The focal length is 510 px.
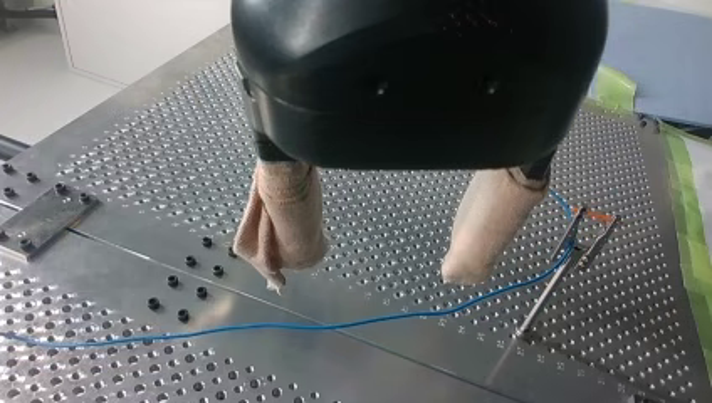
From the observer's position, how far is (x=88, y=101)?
1881mm

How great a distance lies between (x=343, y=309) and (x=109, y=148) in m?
0.358

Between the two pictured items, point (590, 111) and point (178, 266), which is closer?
point (178, 266)

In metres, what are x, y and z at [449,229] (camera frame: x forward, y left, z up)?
(0.625, -0.107, -0.014)

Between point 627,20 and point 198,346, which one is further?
point 627,20

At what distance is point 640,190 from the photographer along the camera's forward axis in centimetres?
76.9

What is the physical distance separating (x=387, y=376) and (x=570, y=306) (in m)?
0.236

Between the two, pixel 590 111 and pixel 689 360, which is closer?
pixel 689 360

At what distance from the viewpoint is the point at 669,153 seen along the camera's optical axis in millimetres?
878

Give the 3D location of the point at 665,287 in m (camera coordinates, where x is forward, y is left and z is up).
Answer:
(0.613, -0.364, -0.085)

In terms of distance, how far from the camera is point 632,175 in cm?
80.0

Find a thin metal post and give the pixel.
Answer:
[544,291]

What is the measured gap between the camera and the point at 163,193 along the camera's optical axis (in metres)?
0.581

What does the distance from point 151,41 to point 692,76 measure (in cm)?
163.1

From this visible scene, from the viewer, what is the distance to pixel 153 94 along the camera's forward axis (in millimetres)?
727

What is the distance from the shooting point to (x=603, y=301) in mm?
579

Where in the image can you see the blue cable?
(336, 324)

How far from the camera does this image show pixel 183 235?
53.8cm

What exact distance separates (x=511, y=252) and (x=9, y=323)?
511 mm
